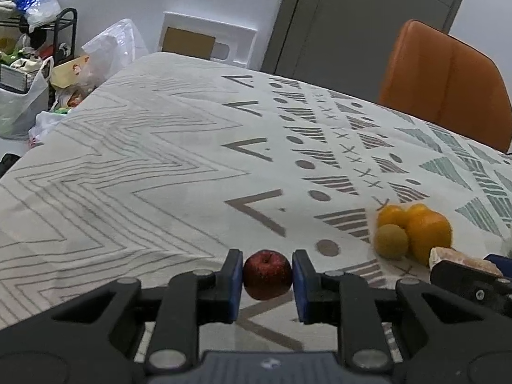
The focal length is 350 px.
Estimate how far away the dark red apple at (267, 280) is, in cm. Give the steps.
True span ≈ 2.1 cm
Endpoints: (267, 249), (267, 300)
Apparent span = 300 - 249 = 51 px
Distance = focal length × true span / apparent span = 350 × 2.1 / 51 = 14.4 cm
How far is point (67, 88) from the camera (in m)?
1.406
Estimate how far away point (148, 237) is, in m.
0.197
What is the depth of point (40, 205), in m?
0.185
